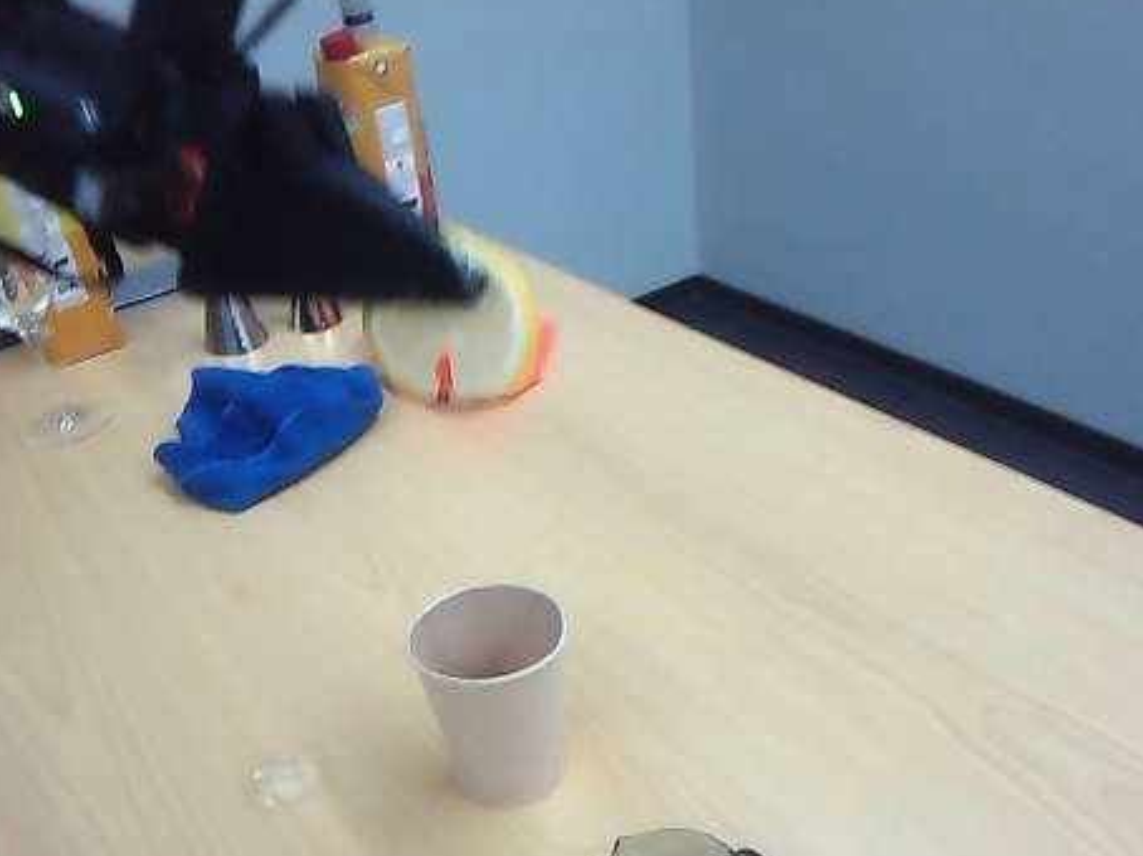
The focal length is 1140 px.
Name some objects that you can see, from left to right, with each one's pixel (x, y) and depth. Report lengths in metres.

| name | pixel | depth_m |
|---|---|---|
| blue cloth | [245, 436] | 0.879 |
| metal jigger | [328, 315] | 1.089 |
| white cup | [487, 658] | 0.575 |
| yellow white round container | [492, 348] | 0.342 |

